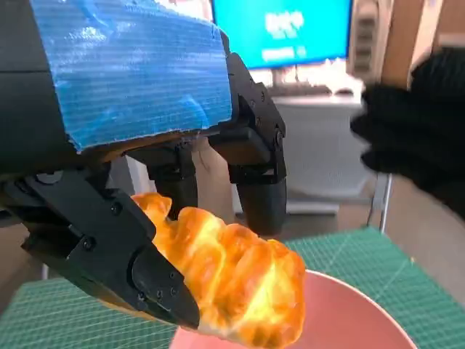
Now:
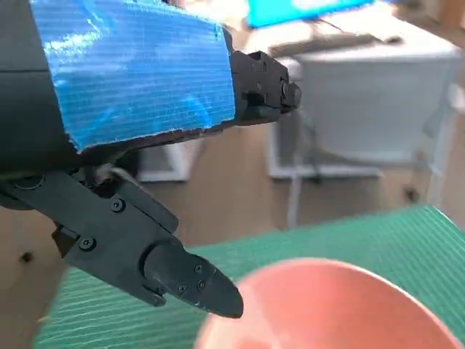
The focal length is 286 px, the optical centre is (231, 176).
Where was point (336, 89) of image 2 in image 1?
[296, 129]
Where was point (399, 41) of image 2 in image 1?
[350, 92]
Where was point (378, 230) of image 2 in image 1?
[331, 247]
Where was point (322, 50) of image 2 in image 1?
[284, 95]
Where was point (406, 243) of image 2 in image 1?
[354, 258]
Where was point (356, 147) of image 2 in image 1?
[315, 183]
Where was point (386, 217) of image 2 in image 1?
[338, 236]
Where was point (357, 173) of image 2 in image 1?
[317, 211]
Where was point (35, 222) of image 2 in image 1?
out of view
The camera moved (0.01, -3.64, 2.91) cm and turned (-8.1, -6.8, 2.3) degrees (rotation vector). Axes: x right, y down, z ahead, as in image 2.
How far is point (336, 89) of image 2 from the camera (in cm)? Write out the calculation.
Match in image 1: (296, 129)
Lens distortion: small
Corrected for the turn = (296, 129) rotated by (8.1, 6.8, -2.3) degrees = (333, 80)
Shift in y = 80 - 89 = -9 px, too small to triangulate
Depth ≈ 95.7 cm
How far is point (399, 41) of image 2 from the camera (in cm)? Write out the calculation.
Match in image 1: (350, 92)
Lens distortion: small
Corrected for the turn = (350, 92) rotated by (8.1, 6.8, -2.3) degrees = (396, 33)
Shift in y = 33 - 41 = -8 px, too small to triangulate
Depth ≈ 99.2 cm
